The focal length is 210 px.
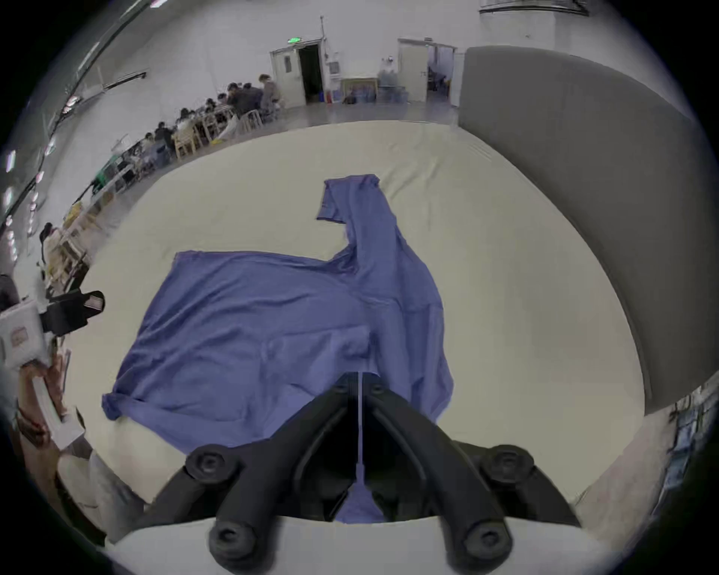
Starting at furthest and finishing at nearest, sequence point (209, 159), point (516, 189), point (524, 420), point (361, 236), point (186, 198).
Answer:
point (209, 159) > point (186, 198) > point (516, 189) > point (361, 236) > point (524, 420)

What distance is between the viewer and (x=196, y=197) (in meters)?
0.543

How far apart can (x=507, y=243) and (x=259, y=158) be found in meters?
0.845

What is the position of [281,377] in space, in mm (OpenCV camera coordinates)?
(-91, 105, 225)

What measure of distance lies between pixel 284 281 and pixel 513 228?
45.7cm

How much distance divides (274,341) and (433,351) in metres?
0.195

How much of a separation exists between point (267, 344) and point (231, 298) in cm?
10.6

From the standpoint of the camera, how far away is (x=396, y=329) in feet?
0.818

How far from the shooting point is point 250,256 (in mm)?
339

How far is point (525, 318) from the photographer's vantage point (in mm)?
254

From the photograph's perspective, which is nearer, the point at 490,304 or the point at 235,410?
the point at 235,410

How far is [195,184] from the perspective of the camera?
628mm

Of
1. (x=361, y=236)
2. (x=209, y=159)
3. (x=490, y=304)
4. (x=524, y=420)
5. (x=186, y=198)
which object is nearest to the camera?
(x=524, y=420)

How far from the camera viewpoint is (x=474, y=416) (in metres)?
0.192

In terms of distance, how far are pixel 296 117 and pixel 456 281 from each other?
529.0cm

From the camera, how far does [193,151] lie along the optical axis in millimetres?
3218

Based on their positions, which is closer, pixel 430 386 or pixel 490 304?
pixel 430 386

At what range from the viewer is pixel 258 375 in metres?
0.229

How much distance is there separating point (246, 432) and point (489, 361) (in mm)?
308

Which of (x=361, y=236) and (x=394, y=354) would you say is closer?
(x=394, y=354)

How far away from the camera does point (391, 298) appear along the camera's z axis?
0.876 feet

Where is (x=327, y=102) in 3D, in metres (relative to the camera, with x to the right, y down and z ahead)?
(-0.911, -5.323, 4.558)

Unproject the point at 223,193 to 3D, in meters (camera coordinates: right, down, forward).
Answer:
(-0.411, -0.285, 0.517)
